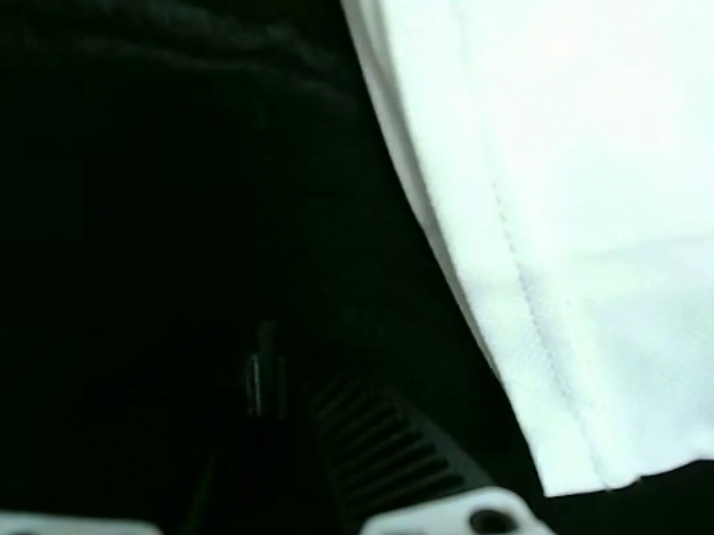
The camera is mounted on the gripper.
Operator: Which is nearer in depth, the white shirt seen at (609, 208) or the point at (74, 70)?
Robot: the point at (74, 70)
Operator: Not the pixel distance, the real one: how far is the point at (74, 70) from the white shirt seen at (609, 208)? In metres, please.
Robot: around 0.108 m
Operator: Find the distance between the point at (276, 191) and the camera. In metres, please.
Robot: around 0.116 m
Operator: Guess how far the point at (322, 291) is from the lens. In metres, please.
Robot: around 0.124 m
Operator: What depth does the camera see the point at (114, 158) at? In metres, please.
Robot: around 0.109 m
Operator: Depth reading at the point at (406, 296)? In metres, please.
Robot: around 0.128 m
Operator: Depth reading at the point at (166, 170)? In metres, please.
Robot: around 0.112 m
